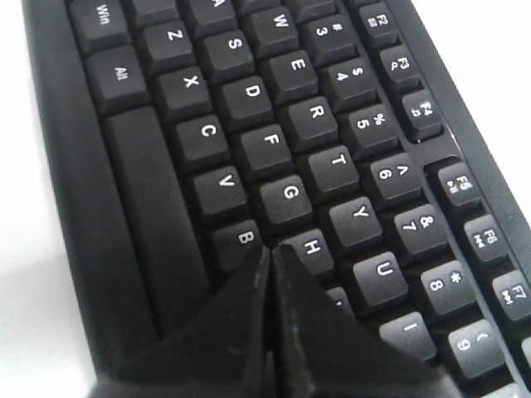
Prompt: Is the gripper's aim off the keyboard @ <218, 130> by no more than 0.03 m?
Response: No

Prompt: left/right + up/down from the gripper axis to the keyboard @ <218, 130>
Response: You'd move 1.7 cm left and 4.2 cm up.

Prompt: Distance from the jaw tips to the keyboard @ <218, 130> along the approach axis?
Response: 3.3 cm along the approach axis.

